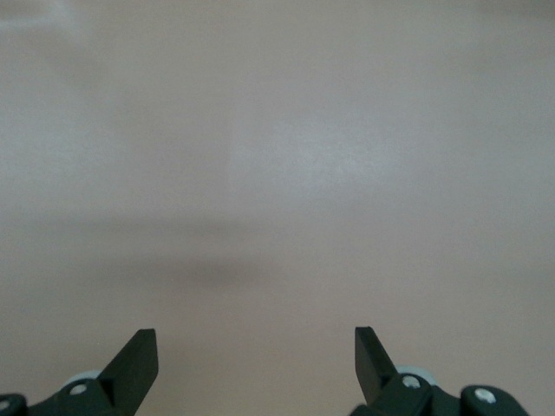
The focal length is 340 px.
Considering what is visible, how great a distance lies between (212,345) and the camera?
24.65 inches

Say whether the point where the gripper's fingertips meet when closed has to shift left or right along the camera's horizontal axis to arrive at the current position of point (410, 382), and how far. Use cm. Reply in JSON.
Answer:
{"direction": "right", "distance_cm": 5.1}

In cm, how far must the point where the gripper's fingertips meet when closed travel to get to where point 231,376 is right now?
54.0

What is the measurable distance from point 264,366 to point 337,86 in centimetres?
53.5

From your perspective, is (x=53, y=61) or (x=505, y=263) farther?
(x=505, y=263)

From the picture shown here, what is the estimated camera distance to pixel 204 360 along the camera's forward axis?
2.058 feet

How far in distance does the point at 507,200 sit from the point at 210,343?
616 millimetres

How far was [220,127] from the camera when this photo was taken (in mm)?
599

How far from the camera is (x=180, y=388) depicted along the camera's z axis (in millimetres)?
629

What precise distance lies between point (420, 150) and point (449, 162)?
60 mm

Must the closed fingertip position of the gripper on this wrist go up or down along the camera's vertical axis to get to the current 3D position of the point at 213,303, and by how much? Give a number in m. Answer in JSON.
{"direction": "down", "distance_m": 0.115}

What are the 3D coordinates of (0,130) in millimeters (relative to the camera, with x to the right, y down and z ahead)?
(-495, -140, 589)

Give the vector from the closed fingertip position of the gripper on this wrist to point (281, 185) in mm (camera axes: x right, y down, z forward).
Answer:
(14, -104, 446)

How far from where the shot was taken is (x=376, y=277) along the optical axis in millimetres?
626

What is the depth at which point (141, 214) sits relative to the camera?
607 millimetres

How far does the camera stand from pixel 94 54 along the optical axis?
58.6cm

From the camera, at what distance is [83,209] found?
603mm

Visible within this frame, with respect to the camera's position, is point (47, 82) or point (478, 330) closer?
point (47, 82)

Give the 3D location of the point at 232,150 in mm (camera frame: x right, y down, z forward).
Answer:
(-84, -106, 603)

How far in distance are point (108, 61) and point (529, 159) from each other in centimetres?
78.1

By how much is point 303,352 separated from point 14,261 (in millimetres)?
557

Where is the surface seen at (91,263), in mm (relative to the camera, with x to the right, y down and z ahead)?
(-344, 98, 609)

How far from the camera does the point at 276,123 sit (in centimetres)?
60.1

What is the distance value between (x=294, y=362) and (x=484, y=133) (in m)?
0.553
